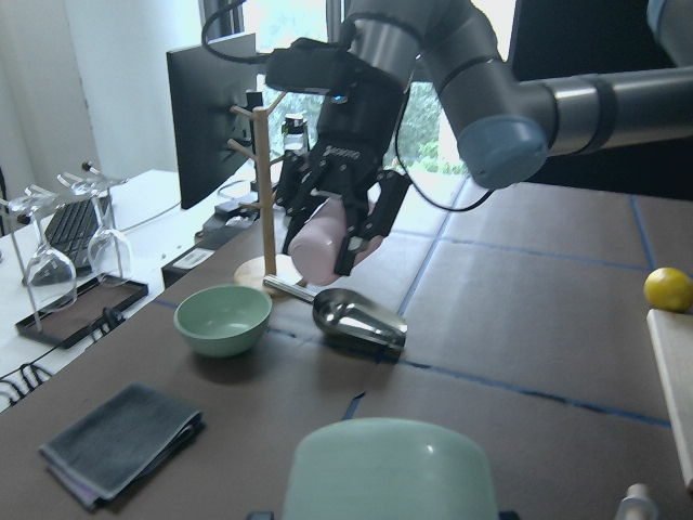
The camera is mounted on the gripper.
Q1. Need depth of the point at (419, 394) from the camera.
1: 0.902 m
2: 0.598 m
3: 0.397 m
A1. 2

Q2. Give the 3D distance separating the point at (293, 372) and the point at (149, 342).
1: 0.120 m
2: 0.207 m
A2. 2

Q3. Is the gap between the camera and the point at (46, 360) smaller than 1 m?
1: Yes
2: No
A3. 1

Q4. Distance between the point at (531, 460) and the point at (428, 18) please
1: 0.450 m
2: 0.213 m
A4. 1

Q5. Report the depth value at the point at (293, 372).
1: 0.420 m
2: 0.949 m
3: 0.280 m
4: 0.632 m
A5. 4

